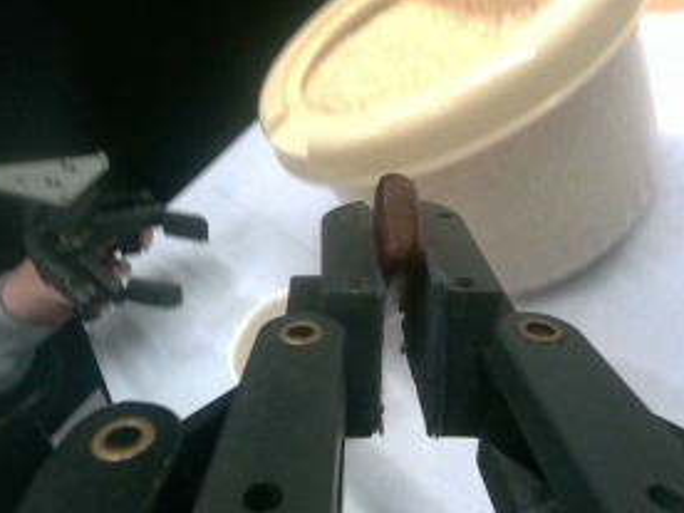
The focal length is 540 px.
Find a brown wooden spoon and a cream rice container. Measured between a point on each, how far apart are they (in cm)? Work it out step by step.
Brown wooden spoon: at (397, 219), depth: about 9.4 cm
Cream rice container: at (489, 92), depth: about 20.0 cm
Difference in the image plane: about 6.5 cm
Depth difference = 20.0 - 9.4 = 10.6 cm
Total distance = sqrt(difference in the image plane^2 + depth difference^2) = sqrt(6.5^2 + 10.6^2) = 12.4 cm
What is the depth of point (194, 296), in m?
0.498
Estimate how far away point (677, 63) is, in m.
0.362
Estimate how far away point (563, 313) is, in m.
0.286
